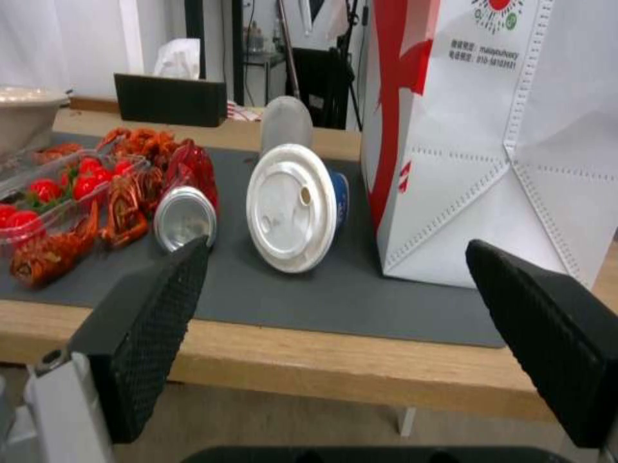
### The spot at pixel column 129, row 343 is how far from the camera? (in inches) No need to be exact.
3

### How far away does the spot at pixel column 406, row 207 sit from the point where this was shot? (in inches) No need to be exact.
11

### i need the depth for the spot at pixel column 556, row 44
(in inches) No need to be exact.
9

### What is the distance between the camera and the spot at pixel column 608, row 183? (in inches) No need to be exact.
10

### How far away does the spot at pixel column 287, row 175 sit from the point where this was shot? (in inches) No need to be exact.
11

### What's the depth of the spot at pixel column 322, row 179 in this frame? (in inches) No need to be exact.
11

